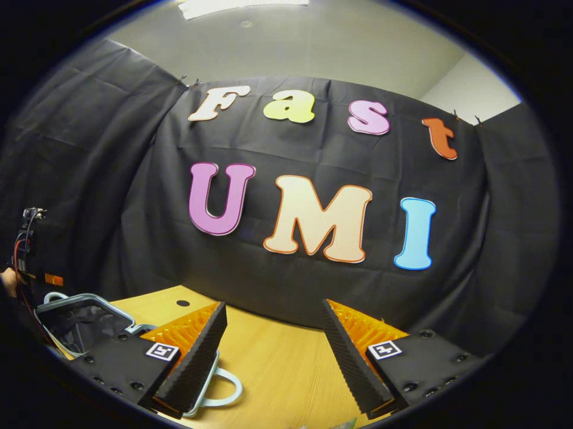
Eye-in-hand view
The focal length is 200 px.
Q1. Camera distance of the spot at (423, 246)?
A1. 23.9 inches

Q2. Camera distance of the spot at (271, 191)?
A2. 27.5 inches

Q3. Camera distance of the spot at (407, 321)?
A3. 22.1 inches

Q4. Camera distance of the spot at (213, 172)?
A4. 28.3 inches

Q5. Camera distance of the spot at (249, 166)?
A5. 26.7 inches

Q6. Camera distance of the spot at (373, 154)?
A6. 27.9 inches

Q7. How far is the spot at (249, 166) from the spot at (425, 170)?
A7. 29.5 inches

